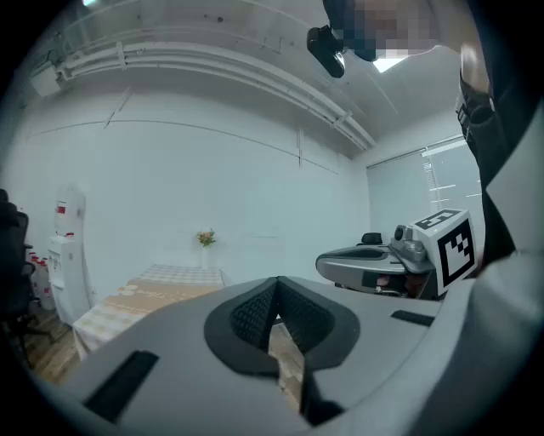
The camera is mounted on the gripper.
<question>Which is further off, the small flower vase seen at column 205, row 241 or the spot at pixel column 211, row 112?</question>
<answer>Farther: the spot at pixel column 211, row 112</answer>
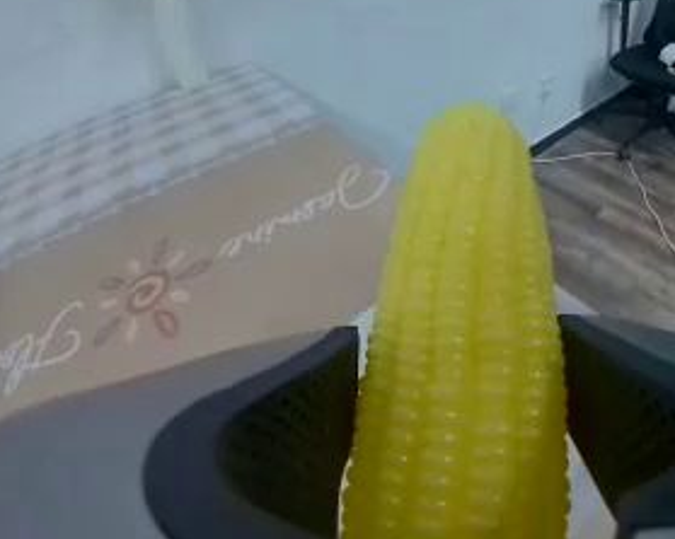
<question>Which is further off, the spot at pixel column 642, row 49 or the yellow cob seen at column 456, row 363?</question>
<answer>Farther: the spot at pixel column 642, row 49</answer>
